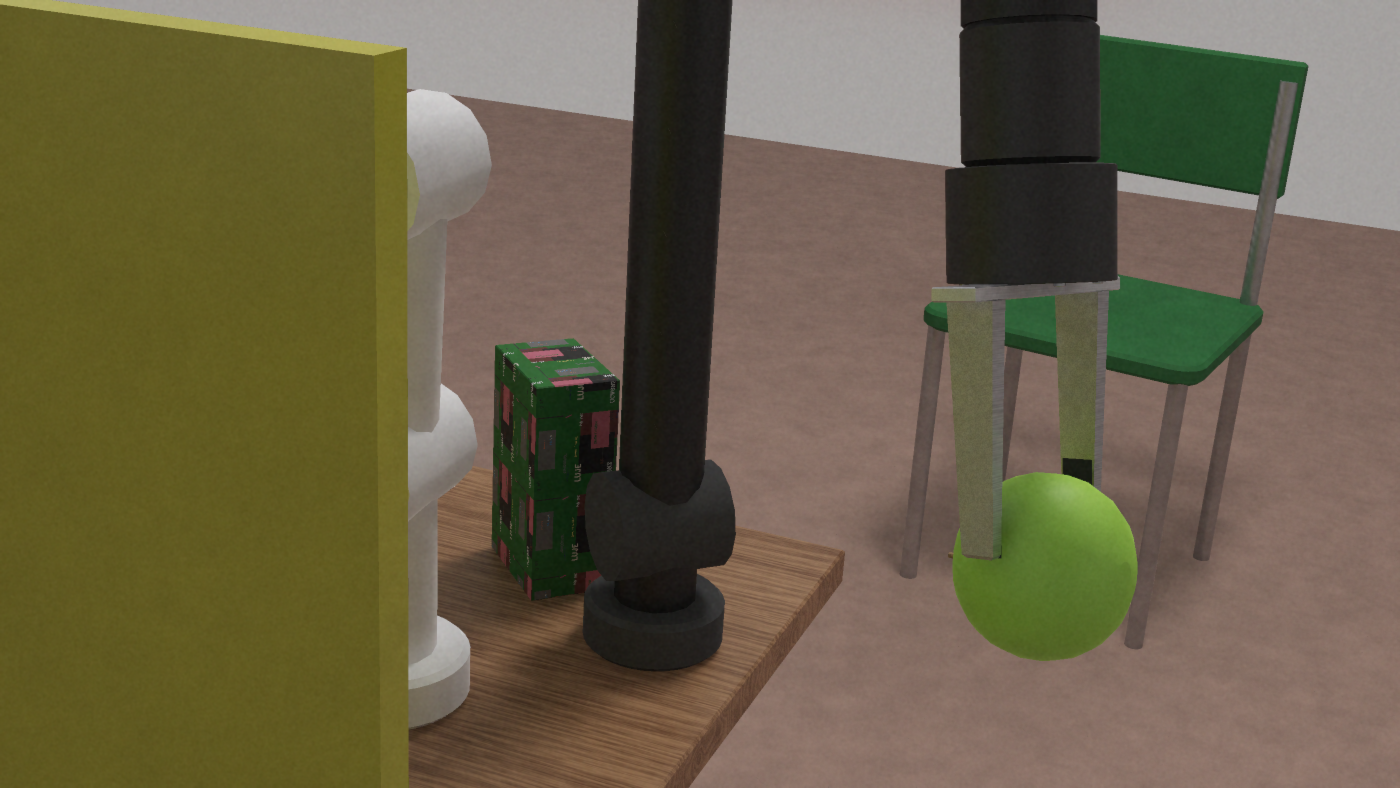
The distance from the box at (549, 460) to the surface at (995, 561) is 52 cm.
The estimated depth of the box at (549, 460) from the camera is 116 cm.
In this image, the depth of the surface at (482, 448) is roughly 312 cm.
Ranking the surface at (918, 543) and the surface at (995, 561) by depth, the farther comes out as the surface at (918, 543).
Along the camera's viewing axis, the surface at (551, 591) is 119 cm out.
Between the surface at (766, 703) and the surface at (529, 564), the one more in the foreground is the surface at (529, 564).
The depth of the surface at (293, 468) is 60 cm.
